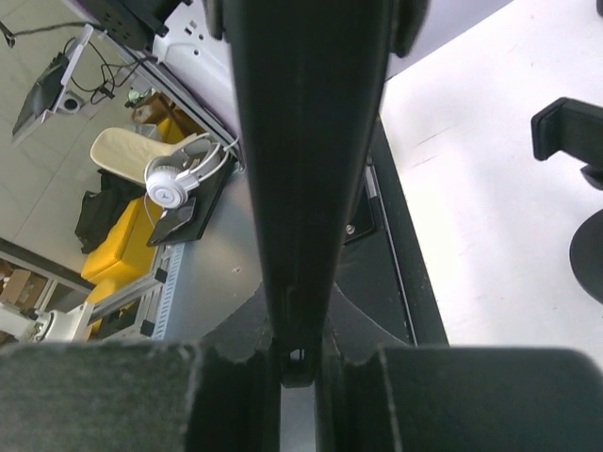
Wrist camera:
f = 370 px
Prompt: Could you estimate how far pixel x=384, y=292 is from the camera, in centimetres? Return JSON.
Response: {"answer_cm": 44.6}

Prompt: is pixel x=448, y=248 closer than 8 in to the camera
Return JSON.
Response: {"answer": false}

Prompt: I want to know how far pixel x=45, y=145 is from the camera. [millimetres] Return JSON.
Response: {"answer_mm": 2614}

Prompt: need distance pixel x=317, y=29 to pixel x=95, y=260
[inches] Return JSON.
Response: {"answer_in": 112.1}

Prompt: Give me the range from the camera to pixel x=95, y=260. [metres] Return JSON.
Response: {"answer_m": 2.494}

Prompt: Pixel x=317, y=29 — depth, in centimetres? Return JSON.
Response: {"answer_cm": 3.4}

